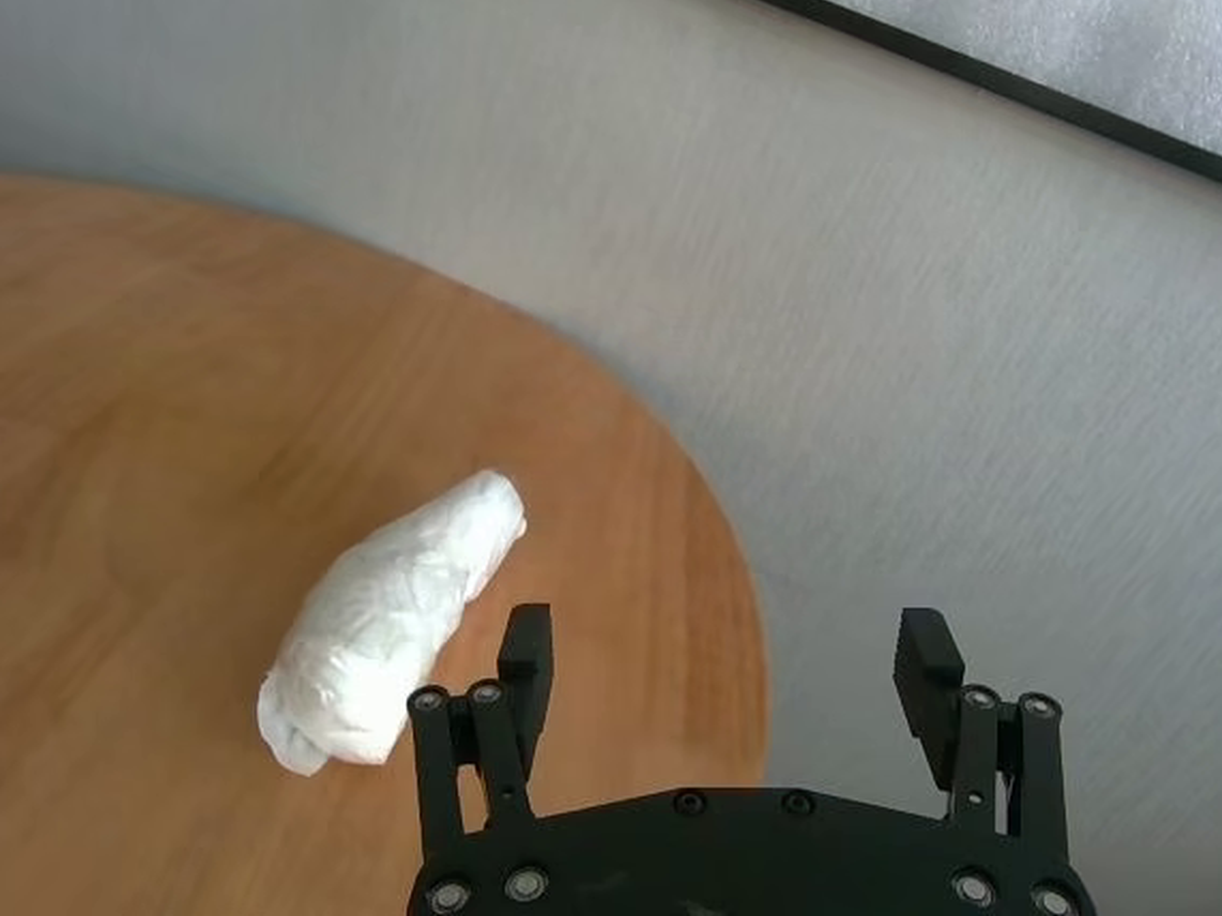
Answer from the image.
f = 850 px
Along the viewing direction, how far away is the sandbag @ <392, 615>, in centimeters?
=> Looks like 26.6 cm.
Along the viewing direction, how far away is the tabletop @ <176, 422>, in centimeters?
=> Looks like 37.6 cm.
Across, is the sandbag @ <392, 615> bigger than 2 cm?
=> Yes.
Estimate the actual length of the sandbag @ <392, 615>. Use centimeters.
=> About 12.0 cm, I think.
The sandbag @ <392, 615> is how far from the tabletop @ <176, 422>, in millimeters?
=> Around 183 mm, point to point.
